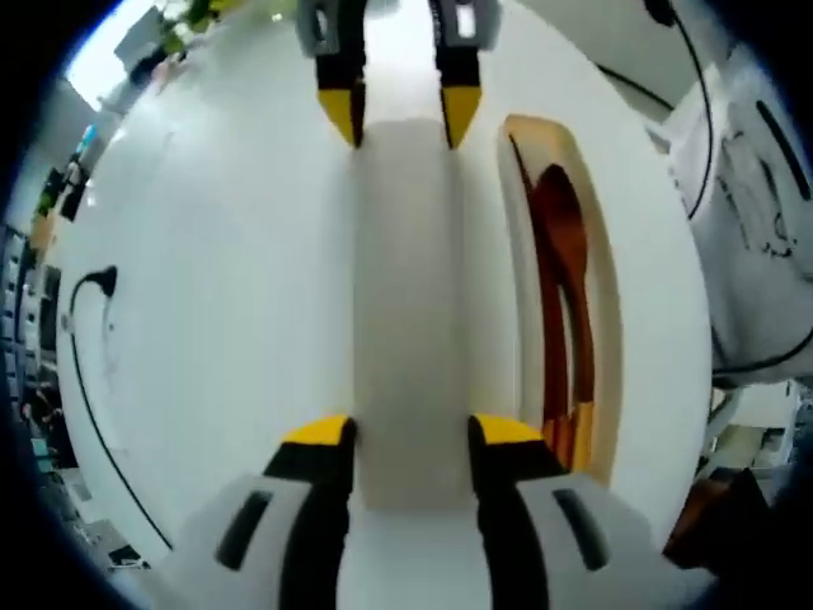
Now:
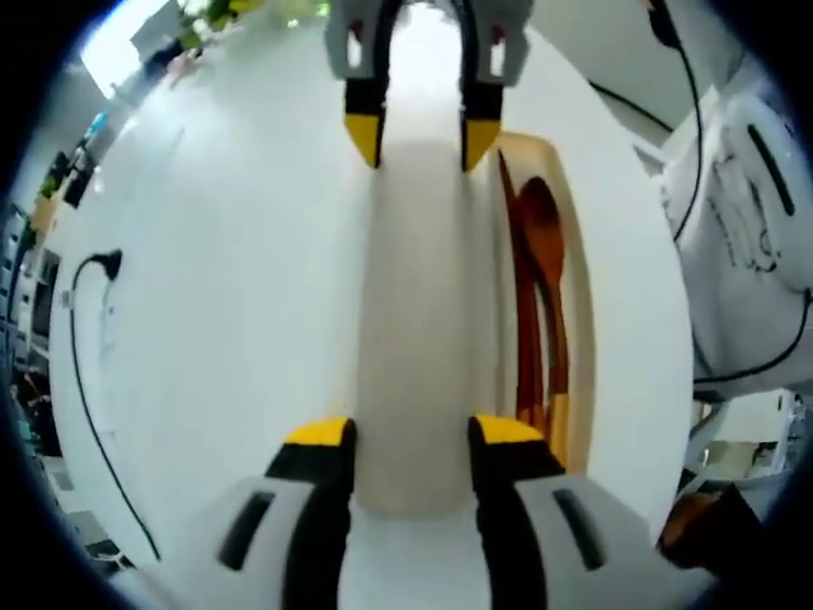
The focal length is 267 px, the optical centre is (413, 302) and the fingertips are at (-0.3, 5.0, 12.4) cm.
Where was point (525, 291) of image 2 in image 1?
[549, 292]
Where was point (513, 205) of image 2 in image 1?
[532, 197]
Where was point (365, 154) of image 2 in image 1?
[344, 132]
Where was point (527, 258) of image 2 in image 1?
[550, 256]
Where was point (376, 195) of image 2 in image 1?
[360, 176]
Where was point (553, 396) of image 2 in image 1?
[578, 403]
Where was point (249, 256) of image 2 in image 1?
[239, 263]
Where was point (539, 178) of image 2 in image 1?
[556, 166]
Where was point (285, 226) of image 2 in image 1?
[272, 227]
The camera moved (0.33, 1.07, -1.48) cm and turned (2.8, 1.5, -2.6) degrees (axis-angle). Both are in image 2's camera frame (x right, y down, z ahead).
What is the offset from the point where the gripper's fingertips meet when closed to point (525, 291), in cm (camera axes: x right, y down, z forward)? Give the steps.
Same point in image 1: (549, 292)
Lens distortion: small
Corrected for the turn = (549, 292) rotated by (-2.8, -1.5, 2.6) degrees = (540, 311)
Shift in y = 311 − 291 = 20 px
Pixels from centre = 311 − 302 = 9 px
Depth = (focal length × move down − pixels from centre × move ahead) ÷ shift = (267 × 1.07 − 9 × (-1.48)) ÷ 20 = (285.69 − (-13.32)) ÷ 20 = 299.01 ÷ 20 = 15.0 cm
Right of the camera ≈ 6.6 cm
Down from the camera ≈ -0.6 cm
From the fingertips = (right, down, depth) − fingertips = (6.6, -0.6, 15.0) − (-0.3, 5.0, 12.4) = (6.9, -5.6, 2.6) cm
Between the fingers? no
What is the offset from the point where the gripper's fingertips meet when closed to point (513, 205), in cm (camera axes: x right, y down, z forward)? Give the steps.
Same point in image 1: (532, 197)
Lens distortion: too large to triangulate
Depth by eye ≈ 15.3 cm
Right of the camera ≈ 6.4 cm
Down from the camera ≈ -6.2 cm
From the fingertips = (right, down, depth) − fingertips = (6.4, -6.2, 15.3) − (-0.3, 5.0, 12.4) = (6.7, -11.2, 2.9) cm
Between the fingers? no
